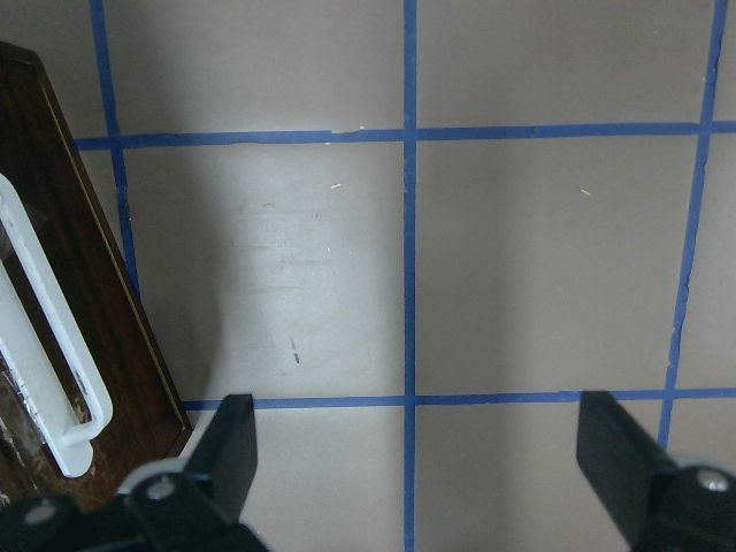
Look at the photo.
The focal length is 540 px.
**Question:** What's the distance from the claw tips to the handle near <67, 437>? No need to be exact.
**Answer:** 25 cm

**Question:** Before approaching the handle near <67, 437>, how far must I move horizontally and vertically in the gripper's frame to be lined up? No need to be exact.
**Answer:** left: 20 cm / down: 9 cm

